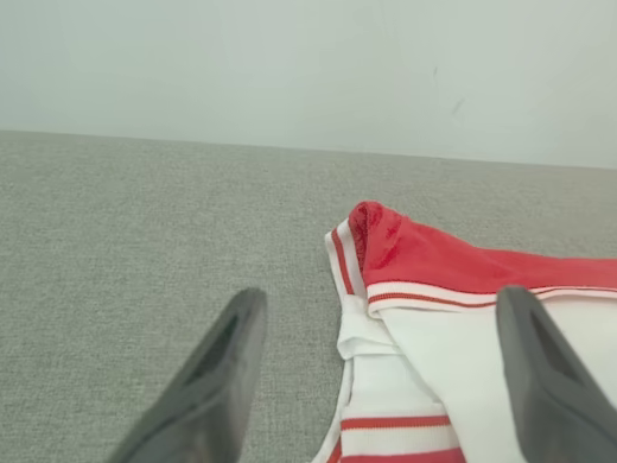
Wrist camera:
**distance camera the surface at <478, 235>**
0.355 m

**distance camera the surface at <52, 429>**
0.218 m

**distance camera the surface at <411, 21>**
0.600 m

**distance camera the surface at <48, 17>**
0.583 m

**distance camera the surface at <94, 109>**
0.626 m

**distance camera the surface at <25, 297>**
0.278 m

